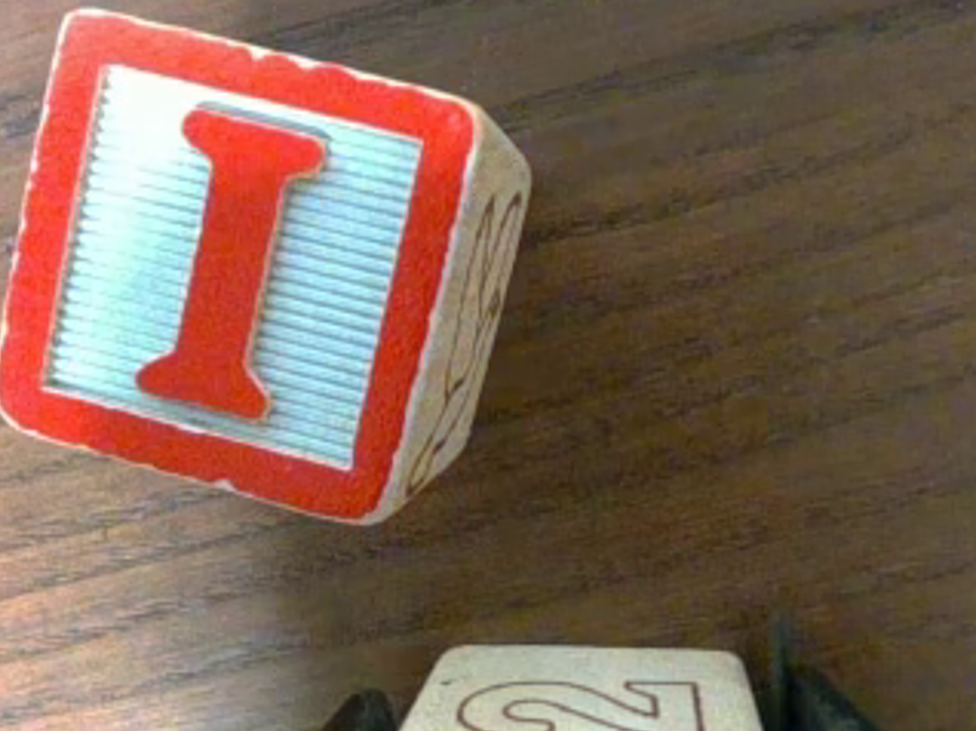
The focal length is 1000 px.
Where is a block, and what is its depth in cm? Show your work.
Position in the image: (274, 216)
Edge pixels: (203, 480), (307, 63)
Span in pixels = √((307 − 203)² + (480 − 63)²) = 430 px
Actual span ≈ 2.9 cm
Depth = focal length × actual span ÷ span in pixels = 1000 × 2.9 ÷ 430 = 6.7 cm
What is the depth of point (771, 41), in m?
0.09
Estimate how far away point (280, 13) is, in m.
0.10
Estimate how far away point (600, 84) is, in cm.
9.3
